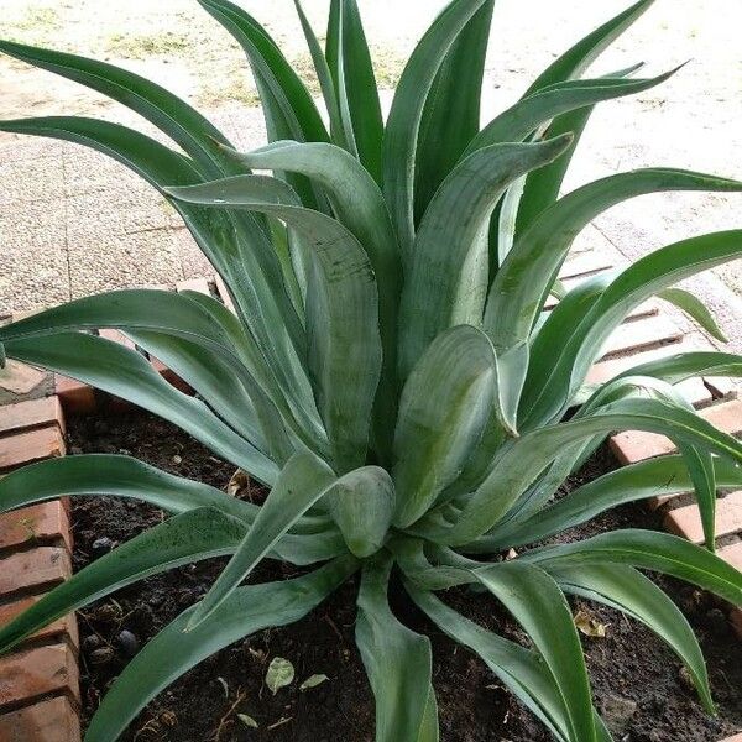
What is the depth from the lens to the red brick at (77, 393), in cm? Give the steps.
Edge pixels: (55, 393), (94, 393)
Physical size across the view ≈ 6.9 cm
Size in pixels = 94 - 55 = 39 px
Focal length ≈ 910 px
Depth = focal length × physical size / size in pixels = 910 × 6.9 / 39 = 161.0 cm
